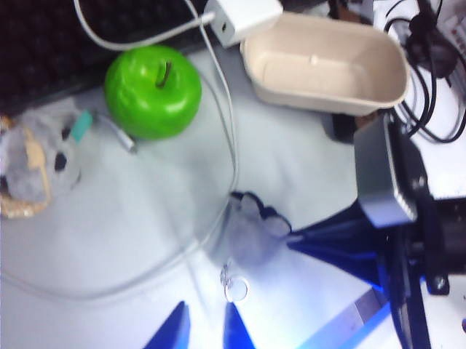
Q1. Where does the green apple sit laterally compared with the fingertips?
a: 6.3 cm to the left b: 6.3 cm to the right
A1. a

Q2. If I want the jaws centered on the green apple vertically in the wrist view, how far up or down do I go in cm?
A2. 1.4 cm up

Q3. Would a 43 cm advance of the TCP along its approach vector fall short of the green apple?
a: Yes b: No
A3. b

